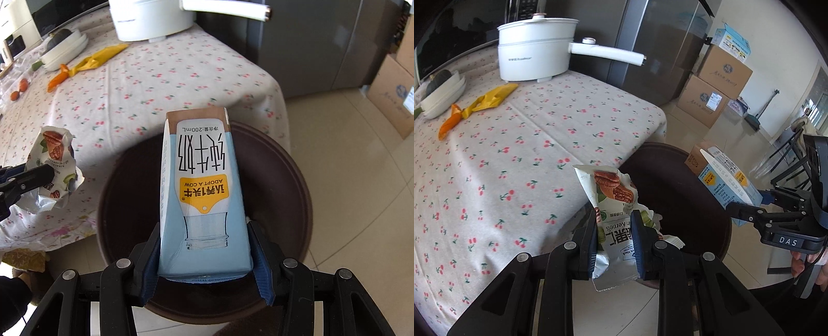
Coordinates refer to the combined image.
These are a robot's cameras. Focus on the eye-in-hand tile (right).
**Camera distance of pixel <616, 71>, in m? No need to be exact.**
Around 0.47 meters.

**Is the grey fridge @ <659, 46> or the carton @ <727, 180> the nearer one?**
The carton.

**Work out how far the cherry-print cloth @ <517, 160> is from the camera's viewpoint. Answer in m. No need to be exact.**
Around 0.18 meters.

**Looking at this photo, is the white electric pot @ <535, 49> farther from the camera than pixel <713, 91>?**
No.

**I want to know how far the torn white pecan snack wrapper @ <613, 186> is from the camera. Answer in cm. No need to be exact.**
Around 13 centimeters.

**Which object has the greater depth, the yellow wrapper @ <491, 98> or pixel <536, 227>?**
The yellow wrapper @ <491, 98>.

